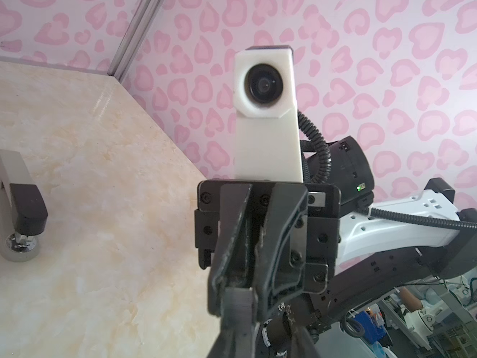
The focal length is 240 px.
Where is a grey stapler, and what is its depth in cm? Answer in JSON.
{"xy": [20, 212], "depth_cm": 27.9}
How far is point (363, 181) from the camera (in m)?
0.23
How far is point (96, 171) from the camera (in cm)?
47.0
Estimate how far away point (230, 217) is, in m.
0.12
